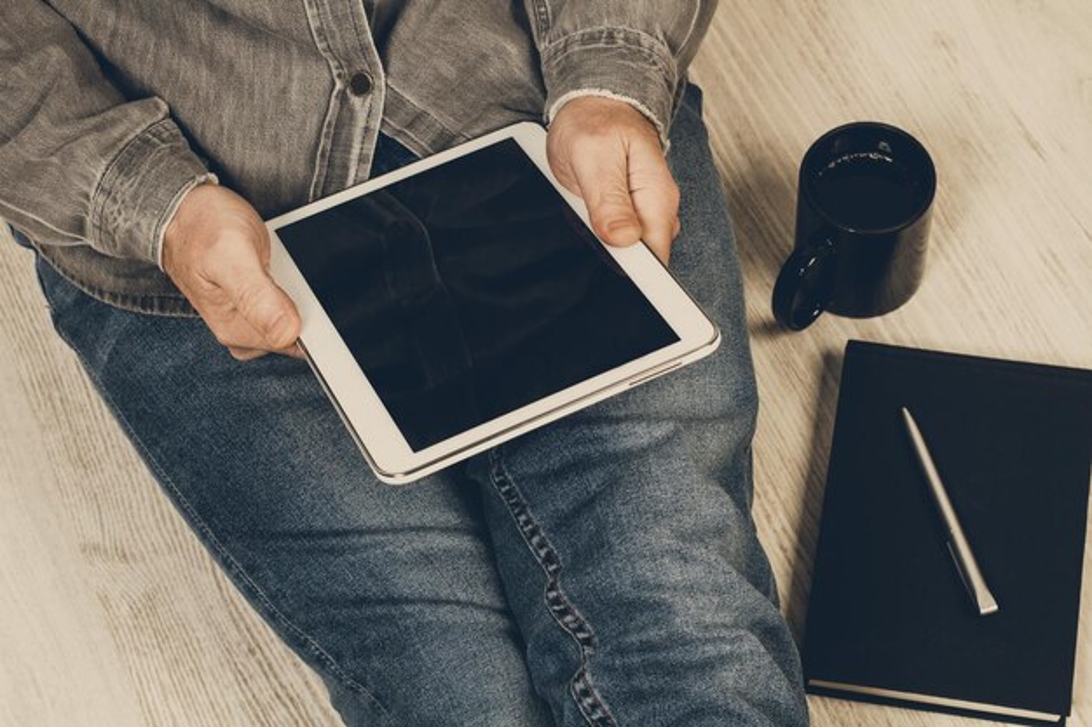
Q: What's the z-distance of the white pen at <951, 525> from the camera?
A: Somewhere near 1111 mm.
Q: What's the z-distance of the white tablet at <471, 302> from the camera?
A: Somewhere near 1035 mm.
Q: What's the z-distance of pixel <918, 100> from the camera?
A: Somewhere near 1314 mm.
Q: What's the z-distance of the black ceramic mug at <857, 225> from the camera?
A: Somewhere near 1115 mm.
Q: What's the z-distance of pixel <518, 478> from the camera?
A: Somewhere near 1073 mm.
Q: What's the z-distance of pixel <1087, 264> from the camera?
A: Somewhere near 1242 mm.
